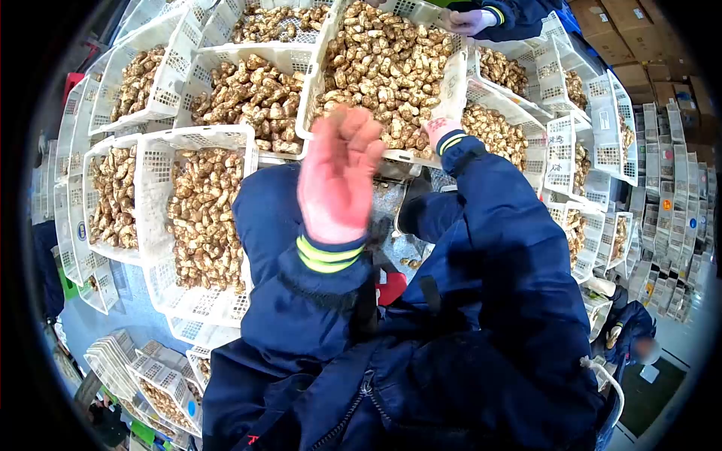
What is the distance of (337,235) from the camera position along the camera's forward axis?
21.6 cm

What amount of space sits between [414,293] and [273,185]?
1.101 ft

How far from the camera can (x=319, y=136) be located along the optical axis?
204mm

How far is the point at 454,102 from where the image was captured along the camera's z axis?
496 millimetres

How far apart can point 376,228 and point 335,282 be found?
0.623 m

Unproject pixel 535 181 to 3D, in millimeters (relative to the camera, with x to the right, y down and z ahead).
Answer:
(652, -184, 785)

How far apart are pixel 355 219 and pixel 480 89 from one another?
761 millimetres

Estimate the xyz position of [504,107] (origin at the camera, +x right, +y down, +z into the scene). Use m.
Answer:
(0.477, -0.446, 0.697)

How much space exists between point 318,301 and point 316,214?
9.1cm

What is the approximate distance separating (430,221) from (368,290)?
0.870ft

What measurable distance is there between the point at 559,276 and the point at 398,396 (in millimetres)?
225

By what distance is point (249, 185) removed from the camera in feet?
0.970

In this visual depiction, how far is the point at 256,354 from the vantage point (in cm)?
22.2

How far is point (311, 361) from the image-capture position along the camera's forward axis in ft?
0.767

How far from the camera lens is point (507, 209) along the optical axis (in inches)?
11.60

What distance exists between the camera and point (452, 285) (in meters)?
0.426

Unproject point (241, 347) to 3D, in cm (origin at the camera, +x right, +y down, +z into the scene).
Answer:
(-17.1, 15.3, 22.3)

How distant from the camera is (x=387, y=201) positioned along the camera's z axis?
0.817m
